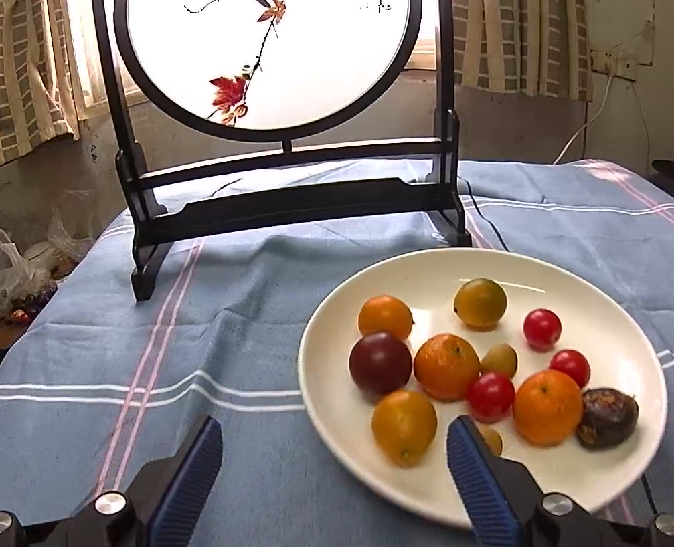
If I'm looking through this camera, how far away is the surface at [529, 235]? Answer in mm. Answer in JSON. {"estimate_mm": 451}
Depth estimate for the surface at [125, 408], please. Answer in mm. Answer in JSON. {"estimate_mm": 260}
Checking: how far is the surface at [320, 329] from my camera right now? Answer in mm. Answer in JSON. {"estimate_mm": 285}
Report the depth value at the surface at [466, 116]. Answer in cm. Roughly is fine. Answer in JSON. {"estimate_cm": 106}
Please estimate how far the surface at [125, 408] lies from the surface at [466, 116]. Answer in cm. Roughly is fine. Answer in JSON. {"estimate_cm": 110}
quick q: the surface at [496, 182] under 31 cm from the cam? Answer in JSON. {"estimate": false}
